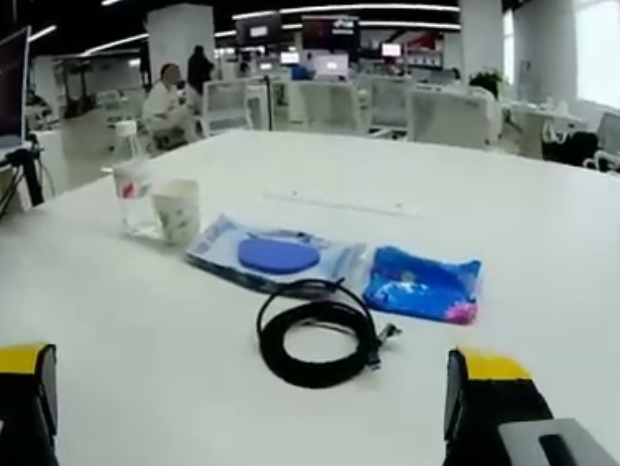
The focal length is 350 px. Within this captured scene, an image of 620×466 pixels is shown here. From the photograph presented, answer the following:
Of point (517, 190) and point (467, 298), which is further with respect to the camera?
point (517, 190)

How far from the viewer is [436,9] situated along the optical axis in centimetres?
503.6

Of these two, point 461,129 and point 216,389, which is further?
point 461,129

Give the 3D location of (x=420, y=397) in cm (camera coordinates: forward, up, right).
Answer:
(26.0, -13.8, 9.7)

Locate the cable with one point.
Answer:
[319, 336]

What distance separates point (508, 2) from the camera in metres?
4.505

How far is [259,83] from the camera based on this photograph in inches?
138.05

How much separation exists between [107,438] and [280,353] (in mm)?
165

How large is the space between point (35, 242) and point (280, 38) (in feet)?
11.752

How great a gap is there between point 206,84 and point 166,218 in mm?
2747

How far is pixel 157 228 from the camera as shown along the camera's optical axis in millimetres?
526

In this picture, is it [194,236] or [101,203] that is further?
[101,203]

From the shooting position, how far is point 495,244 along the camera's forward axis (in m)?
0.487

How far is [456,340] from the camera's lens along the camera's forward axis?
1.044ft

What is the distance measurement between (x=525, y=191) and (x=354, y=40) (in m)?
3.118

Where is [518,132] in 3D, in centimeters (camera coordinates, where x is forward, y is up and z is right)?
(259.8, 81.3, 190.4)

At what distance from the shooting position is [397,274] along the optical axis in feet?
1.287

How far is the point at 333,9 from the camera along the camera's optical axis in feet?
17.554
